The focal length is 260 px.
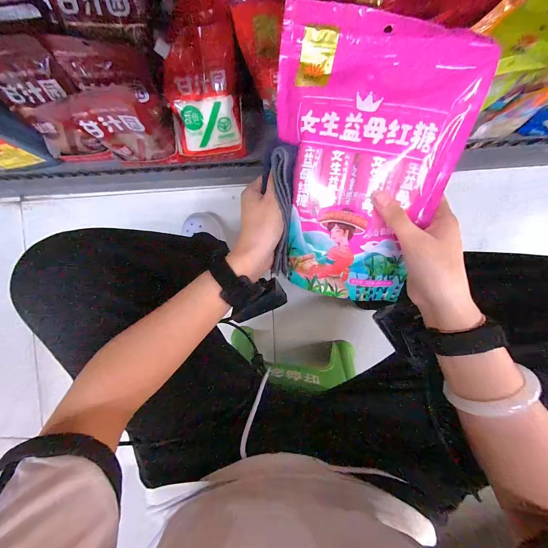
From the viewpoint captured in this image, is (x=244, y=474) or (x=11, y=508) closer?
(x=11, y=508)

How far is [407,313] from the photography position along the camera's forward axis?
277mm

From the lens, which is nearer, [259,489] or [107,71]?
[259,489]

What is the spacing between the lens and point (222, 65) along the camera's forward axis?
42.5 centimetres

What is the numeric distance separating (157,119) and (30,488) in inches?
20.45

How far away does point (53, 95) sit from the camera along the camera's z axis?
42.5 centimetres

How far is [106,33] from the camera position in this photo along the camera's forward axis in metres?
0.38

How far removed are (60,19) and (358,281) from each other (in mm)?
576

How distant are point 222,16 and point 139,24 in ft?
0.41

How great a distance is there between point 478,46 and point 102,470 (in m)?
0.46

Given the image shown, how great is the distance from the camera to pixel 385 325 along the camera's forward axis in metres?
0.29

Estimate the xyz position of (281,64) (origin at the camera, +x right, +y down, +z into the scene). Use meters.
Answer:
(0.007, -0.204, 0.247)

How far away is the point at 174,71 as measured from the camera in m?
0.42

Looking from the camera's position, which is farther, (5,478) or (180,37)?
(180,37)

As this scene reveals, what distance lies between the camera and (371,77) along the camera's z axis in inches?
9.01

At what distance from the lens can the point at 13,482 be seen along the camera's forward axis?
17.3 cm

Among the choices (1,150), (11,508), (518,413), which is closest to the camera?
(11,508)

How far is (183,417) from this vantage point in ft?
1.24

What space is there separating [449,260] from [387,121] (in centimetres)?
13.6

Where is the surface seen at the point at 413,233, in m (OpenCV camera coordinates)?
(0.126, -0.037, 0.238)

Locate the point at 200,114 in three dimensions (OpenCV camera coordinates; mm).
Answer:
(-137, -297, 469)

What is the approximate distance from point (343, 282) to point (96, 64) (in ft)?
1.67

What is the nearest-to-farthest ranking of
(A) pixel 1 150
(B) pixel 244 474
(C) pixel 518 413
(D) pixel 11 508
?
(D) pixel 11 508, (C) pixel 518 413, (B) pixel 244 474, (A) pixel 1 150
